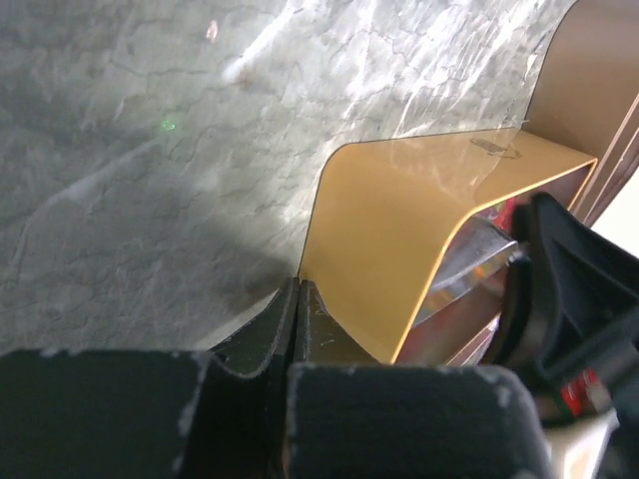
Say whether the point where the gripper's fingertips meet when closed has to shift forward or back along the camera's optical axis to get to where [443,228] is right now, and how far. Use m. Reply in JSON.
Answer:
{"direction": "back", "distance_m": 0.039}

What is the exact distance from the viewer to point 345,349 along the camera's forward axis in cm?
8.3

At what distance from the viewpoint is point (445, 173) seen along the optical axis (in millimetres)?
135

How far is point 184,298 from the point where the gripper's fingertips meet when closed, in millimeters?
45

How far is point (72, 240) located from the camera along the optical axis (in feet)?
0.285

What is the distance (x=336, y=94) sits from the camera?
122mm

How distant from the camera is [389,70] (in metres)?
0.134

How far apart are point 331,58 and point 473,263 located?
13.3 cm

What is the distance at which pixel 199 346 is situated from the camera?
0.138m

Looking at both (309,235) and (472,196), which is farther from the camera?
(309,235)

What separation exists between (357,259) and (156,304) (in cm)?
6.5

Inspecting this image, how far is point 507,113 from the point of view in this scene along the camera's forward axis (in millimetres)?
229

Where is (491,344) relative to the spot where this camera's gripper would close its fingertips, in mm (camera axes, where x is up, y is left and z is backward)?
(-35, -94, -48)

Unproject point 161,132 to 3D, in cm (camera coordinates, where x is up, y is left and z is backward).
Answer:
(2.5, 3.6, -8.8)

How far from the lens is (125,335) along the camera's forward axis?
112 millimetres

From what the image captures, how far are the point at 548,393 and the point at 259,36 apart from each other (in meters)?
0.158

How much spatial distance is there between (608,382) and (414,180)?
0.375 ft

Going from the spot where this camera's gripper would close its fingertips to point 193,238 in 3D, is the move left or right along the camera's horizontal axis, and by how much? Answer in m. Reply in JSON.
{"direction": "left", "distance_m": 0.030}

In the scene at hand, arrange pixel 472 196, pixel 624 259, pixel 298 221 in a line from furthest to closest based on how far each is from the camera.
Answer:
pixel 624 259 > pixel 298 221 > pixel 472 196

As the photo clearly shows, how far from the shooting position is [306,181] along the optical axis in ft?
0.436

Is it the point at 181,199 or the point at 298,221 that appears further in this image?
the point at 298,221

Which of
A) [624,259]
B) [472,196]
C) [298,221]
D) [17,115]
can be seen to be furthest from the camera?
[624,259]

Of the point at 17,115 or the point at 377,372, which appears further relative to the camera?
the point at 17,115

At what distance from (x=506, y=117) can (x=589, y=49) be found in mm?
51

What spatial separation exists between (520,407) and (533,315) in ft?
0.566

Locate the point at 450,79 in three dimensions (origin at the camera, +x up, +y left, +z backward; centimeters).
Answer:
(6.9, -5.6, -16.5)

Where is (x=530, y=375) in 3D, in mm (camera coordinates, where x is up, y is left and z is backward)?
(-53, -85, -155)
